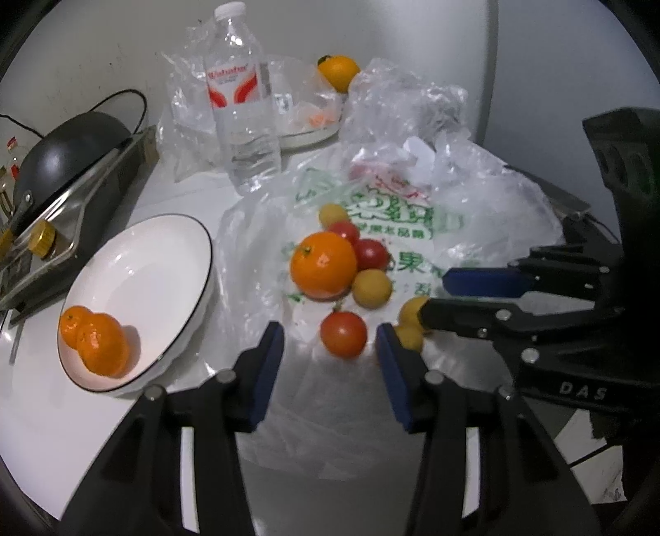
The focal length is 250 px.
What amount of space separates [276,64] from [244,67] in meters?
0.146

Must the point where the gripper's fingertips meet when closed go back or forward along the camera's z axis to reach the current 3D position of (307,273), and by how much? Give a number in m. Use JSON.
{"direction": "forward", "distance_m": 0.023}

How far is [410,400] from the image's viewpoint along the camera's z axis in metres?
0.066

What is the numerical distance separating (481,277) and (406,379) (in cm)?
9.2

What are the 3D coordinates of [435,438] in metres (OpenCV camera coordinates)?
(0.027, 0.042, 0.047)

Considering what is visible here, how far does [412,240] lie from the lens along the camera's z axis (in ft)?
0.699

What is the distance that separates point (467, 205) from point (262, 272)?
0.699 ft

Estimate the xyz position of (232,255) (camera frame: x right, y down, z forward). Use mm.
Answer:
(-56, -7, 142)

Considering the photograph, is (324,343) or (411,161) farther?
(411,161)

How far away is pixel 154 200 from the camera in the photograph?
0.301 meters

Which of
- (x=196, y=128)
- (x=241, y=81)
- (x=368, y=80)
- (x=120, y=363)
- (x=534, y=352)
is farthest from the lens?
(x=196, y=128)

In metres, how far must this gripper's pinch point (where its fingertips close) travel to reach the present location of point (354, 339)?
0.016

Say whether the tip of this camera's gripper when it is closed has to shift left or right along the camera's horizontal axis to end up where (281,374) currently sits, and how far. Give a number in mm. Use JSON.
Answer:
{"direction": "left", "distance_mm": 27}

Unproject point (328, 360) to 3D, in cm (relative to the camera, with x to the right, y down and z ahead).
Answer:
(0.1, 5.6, 14.4)

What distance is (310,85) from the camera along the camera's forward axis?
1.018ft

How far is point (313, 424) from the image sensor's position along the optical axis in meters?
0.117

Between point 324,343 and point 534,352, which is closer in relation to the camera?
point 534,352

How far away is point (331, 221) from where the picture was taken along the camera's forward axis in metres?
0.209

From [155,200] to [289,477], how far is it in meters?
0.374

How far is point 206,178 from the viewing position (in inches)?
12.74

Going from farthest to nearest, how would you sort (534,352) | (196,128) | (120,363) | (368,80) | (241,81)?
(196,128)
(368,80)
(241,81)
(120,363)
(534,352)

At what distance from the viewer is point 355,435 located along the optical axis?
0.368 feet

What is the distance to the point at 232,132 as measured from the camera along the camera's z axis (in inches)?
8.55

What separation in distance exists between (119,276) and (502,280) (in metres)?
0.318

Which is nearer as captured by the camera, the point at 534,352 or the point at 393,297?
the point at 534,352

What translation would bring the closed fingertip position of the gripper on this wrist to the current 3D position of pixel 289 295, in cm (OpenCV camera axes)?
(-2.7, -1.4, 4.8)
